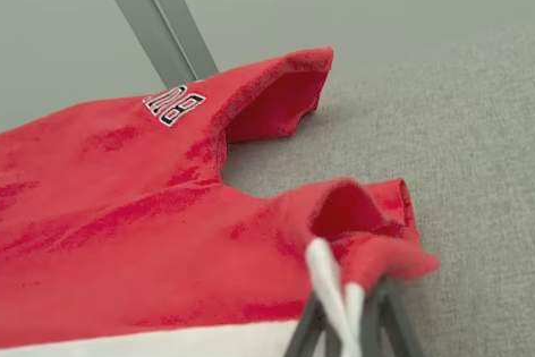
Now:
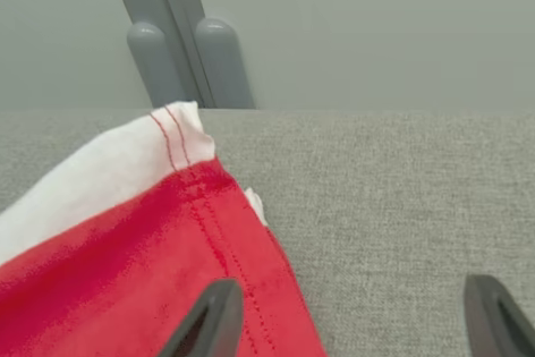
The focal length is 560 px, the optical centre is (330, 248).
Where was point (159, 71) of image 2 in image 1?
hidden
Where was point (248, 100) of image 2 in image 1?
hidden
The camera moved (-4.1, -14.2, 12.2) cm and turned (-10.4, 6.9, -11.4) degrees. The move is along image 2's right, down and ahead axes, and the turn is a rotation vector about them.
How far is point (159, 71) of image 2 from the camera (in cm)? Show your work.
Match in image 1: hidden, so can't triangulate
Estimated depth ≈ 56.1 cm
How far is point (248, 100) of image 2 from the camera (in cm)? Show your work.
Match in image 1: hidden, so can't triangulate
Estimated depth ≈ 58.8 cm
